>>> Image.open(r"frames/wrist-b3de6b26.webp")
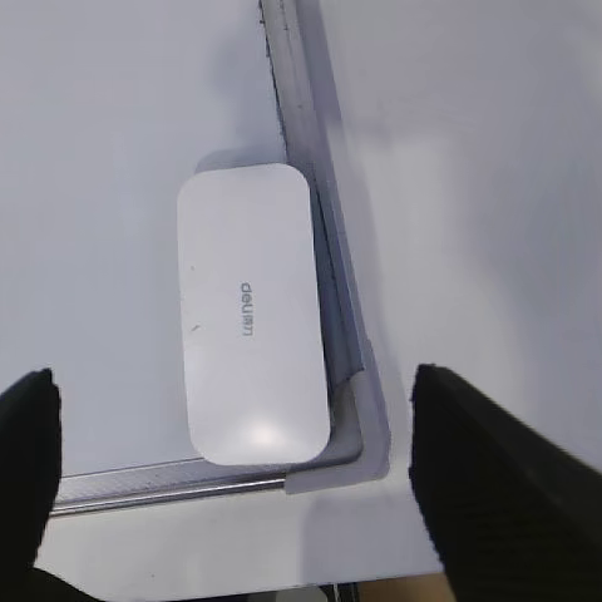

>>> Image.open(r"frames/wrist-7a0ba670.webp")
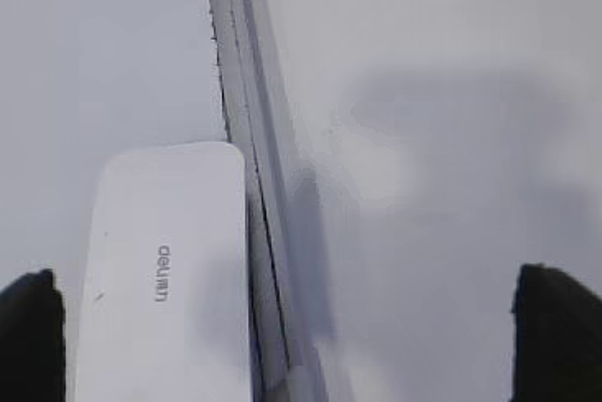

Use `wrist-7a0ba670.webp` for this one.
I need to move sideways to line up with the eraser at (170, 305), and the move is 39 millimeters to the left.
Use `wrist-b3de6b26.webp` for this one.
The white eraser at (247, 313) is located 149 millimeters from the end effector's fingertips.
